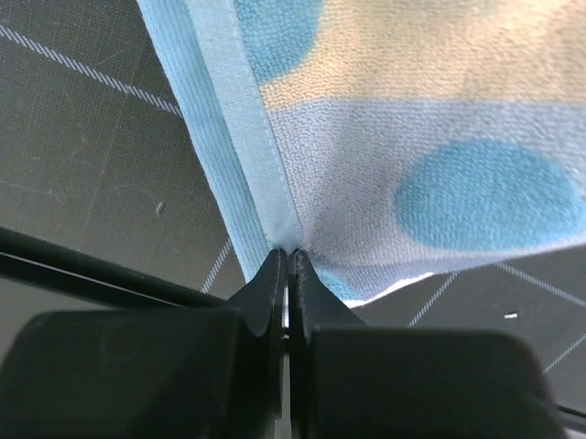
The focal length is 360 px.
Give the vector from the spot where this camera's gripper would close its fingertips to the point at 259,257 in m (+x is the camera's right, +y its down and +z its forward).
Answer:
(-0.012, -0.002, 0.002)

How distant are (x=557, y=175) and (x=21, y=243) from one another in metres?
0.186

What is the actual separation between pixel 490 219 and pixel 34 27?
0.489 feet

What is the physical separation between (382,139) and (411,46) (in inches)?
1.04

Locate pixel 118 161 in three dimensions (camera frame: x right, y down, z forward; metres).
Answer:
(-0.065, -0.022, 0.133)

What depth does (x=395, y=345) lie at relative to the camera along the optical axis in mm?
33

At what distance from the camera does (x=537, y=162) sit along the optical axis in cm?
8.7

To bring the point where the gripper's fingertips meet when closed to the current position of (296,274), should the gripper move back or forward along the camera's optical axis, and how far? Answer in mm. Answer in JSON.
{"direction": "back", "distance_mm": 34}

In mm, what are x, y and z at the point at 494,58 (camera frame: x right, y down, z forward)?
(48, -39, 85)

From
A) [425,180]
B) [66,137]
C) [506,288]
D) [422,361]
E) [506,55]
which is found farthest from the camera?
[506,288]

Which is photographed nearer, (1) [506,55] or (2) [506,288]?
(1) [506,55]

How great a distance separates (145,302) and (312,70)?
12.3cm

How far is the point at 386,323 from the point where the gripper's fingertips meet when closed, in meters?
0.072

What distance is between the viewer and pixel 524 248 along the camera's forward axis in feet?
0.330

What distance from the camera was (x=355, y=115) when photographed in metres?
0.109

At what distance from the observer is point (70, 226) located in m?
0.143

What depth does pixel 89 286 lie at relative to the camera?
157mm

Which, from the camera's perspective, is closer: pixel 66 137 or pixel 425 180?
pixel 425 180

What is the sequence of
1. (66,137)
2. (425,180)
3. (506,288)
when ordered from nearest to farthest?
(425,180) → (66,137) → (506,288)

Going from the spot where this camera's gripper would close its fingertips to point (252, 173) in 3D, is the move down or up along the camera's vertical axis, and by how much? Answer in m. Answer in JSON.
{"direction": "up", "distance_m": 0.035}

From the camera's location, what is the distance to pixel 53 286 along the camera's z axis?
0.506 ft

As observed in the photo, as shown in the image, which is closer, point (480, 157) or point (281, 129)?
point (480, 157)

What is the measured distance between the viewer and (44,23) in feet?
0.362

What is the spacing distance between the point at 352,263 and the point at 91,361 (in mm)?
114

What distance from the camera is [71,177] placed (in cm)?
13.4

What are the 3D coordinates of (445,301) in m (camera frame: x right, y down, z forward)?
(0.077, 0.042, 0.182)

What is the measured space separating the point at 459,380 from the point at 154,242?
14.0 centimetres
